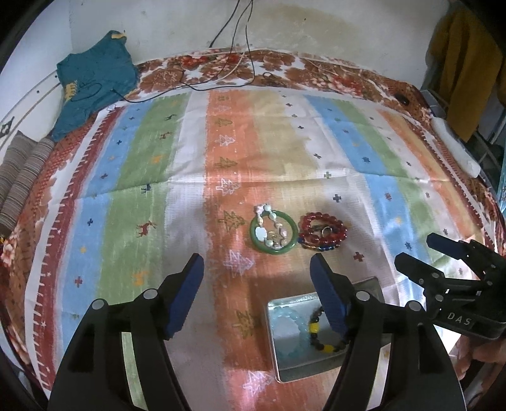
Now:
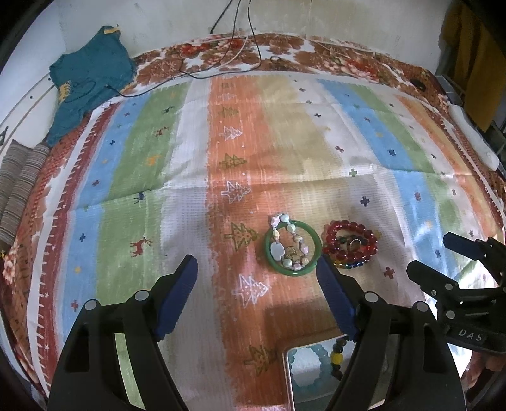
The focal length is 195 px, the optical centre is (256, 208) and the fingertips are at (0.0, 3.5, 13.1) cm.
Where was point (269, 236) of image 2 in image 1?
[254, 221]
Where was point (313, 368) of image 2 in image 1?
[293, 335]
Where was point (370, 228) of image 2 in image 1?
[341, 219]
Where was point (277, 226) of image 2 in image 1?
[261, 214]
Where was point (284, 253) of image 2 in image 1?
[267, 235]
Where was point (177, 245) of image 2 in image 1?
[178, 226]
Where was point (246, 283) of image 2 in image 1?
[235, 258]
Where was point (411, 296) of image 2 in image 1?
[380, 277]
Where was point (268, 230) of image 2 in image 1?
[254, 217]
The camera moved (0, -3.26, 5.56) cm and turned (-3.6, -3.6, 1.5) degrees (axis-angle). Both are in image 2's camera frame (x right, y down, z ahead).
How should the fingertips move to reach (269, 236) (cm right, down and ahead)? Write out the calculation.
Same point in image 1: (254, 221)
Lens distortion: small
Corrected for the turn = (254, 221) rotated by (3.6, 3.6, -1.5) degrees = (266, 209)
Parallax in y = 209 - 236 = -27 px
Pixels from centre = 209 - 208 = 1 px
Depth = (focal length * move down - pixels from centre * move ahead) / parallax = (195 * (-3.26) - 1 * 5.56) / (-27) = (-635.7 - 5.56) / (-27) = -641.26 / (-27) = 23.8 cm
Right of the camera = (x - centre x) * depth / focal length = (269 - 256) * 23.8 / 195 = 1.6 cm
Down from the camera = (y - centre y) * depth / focal length = (236 - 208) * 23.8 / 195 = 3.4 cm
From the fingertips = (right, down, depth) - fingertips = (1.6, 3.4, 23.8) - (0.0, 3.5, 13.1) = (1.6, -0.1, 10.7) cm
Between the fingers? no
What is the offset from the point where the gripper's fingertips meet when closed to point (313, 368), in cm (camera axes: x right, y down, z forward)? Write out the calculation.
Same point in image 1: (293, 335)
Lens distortion: too large to triangulate
Estimated depth ≈ 15.5 cm
Right of the camera ≈ 6.3 cm
Down from the camera ≈ 17.7 cm
From the fingertips = (right, down, depth) - fingertips = (6.3, 17.7, 15.5) - (0.0, 3.5, 13.1) = (6.3, 14.2, 2.4) cm
Between the fingers? no
